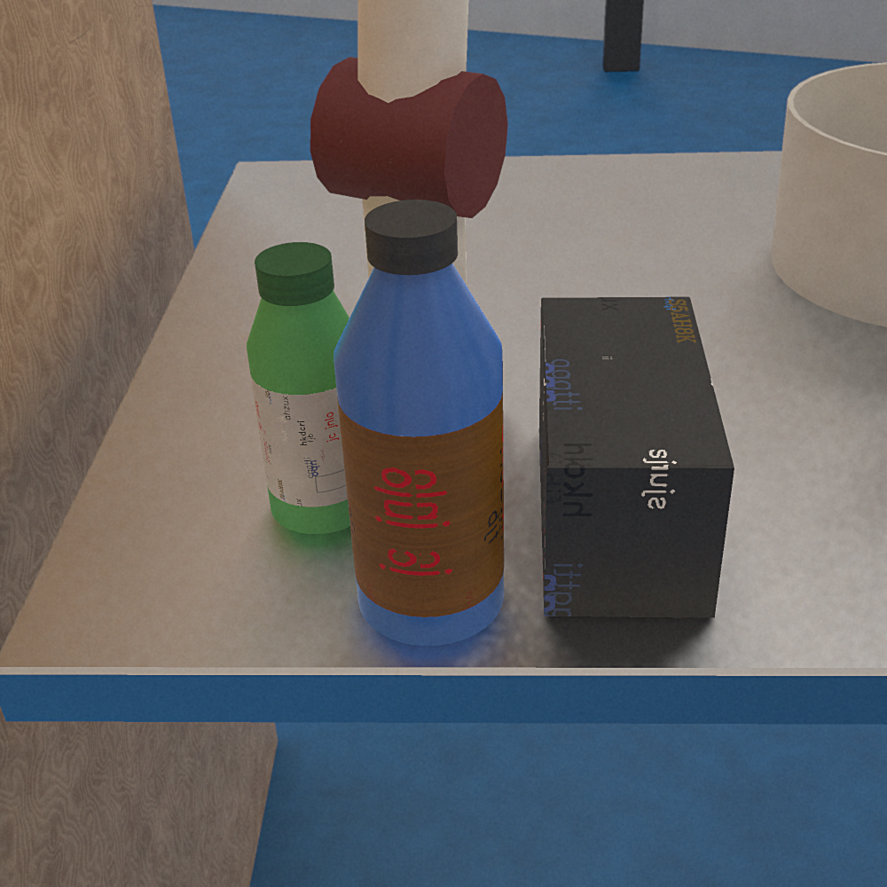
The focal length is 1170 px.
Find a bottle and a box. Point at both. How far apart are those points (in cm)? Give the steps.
Bottle: pixel (299, 387), depth: about 46.2 cm
Box: pixel (630, 460), depth: about 41.6 cm
Offset across the image: about 12.7 cm
Depth offset = 46.2 - 41.6 = 4.6 cm
Straight-line distance = sqrt(offset across the image^2 + depth offset^2) = sqrt(12.7^2 + 4.6^2) = 13.5 cm
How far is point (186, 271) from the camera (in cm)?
72.0
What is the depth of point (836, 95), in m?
0.707
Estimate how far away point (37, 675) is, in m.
0.444
